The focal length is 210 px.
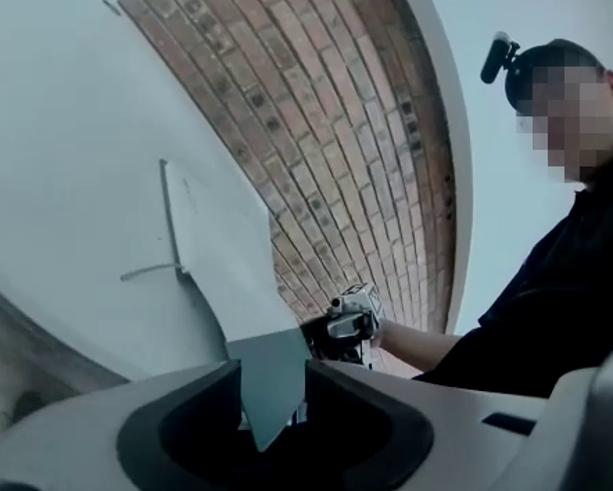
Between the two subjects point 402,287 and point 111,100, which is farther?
point 402,287

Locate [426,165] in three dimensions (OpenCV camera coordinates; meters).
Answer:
(0.456, -0.300, 0.735)

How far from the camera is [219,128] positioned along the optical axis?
0.523m

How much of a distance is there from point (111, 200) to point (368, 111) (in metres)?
0.695

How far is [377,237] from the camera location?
0.869 meters

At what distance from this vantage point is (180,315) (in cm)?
14.6

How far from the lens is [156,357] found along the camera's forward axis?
10.6 centimetres

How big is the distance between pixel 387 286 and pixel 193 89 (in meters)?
1.141

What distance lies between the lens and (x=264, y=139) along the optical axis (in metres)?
0.572

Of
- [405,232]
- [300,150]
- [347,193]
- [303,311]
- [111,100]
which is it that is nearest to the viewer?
[111,100]

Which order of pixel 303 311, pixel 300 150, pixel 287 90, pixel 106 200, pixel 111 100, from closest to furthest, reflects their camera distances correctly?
pixel 106 200
pixel 111 100
pixel 287 90
pixel 300 150
pixel 303 311

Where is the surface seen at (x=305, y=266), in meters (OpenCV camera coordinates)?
(-0.002, 0.089, 0.870)

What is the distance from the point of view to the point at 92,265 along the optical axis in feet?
0.298

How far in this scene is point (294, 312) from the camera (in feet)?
3.345

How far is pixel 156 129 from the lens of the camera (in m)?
0.229

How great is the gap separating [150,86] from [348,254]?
2.723 ft

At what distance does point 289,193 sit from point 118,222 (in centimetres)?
58.5

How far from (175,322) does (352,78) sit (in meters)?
0.716

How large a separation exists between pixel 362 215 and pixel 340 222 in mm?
90

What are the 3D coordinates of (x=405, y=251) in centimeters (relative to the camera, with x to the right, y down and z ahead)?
(46.3, 2.6, 95.4)

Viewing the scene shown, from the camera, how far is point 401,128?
64.0 cm

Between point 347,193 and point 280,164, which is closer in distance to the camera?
point 280,164

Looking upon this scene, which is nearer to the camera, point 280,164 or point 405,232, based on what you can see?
point 280,164
